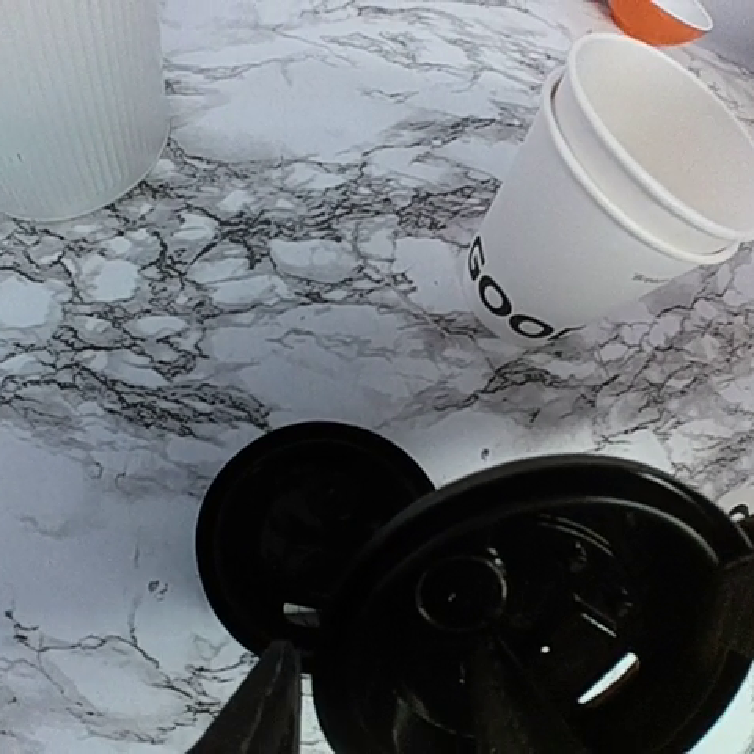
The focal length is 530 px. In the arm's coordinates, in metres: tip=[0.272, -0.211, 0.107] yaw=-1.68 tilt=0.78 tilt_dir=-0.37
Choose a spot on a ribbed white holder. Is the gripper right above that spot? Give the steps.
Ribbed white holder: pixel (46, 85)
Where the gripper would land: (385, 662)
Offset right in the picture ≈ -0.115 m
Offset up in the picture ≈ 0.169 m
Picture right, in the arm's axes = (cos(yaw), sin(yaw)) = (cos(-1.68), sin(-1.68)) = (-0.109, -0.994)
Picture up, in the arm's axes = (-sin(yaw), cos(yaw)) = (0.994, -0.109)
Move = offset right × picture right + offset up × picture up = -0.115 × (-0.109, -0.994) + 0.169 × (0.994, -0.109) = (0.181, 0.096) m
Goal = tip + move = (0.272, -0.211) + (0.181, 0.096) = (0.453, -0.115) m
Distance to move = √(0.181² + 0.096²) = 0.205 m
Lined up (within 0.02 m)? 0.205 ≥ 0.02, so no
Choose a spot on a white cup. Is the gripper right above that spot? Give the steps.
White cup: pixel (646, 129)
Where the gripper would land: (385, 662)
Offset right in the picture ≈ 0.107 m
Offset up in the picture ≈ 0.168 m
Picture right, in the arm's axes = (cos(yaw), sin(yaw)) = (cos(-1.68), sin(-1.68)) = (-0.109, -0.994)
Picture up, in the arm's axes = (-sin(yaw), cos(yaw)) = (0.994, -0.109)
Move = offset right × picture right + offset up × picture up = 0.107 × (-0.109, -0.994) + 0.168 × (0.994, -0.109) = (0.155, -0.125) m
Goal = tip + move = (0.272, -0.211) + (0.155, -0.125) = (0.427, -0.336) m
Distance to move = √(0.155² + (-0.125)²) = 0.199 m
Lined up (within 0.02 m)? 0.199 ≥ 0.02, so no
